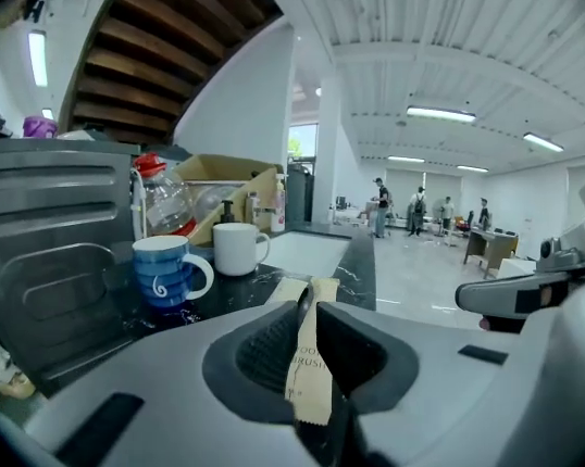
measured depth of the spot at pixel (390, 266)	251.8 centimetres
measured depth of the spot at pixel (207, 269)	19.4 centimetres
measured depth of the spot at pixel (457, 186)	383.2 centimetres
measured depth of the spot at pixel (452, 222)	413.7 centimetres
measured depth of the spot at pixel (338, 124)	178.6 centimetres
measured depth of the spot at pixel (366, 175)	492.5 centimetres
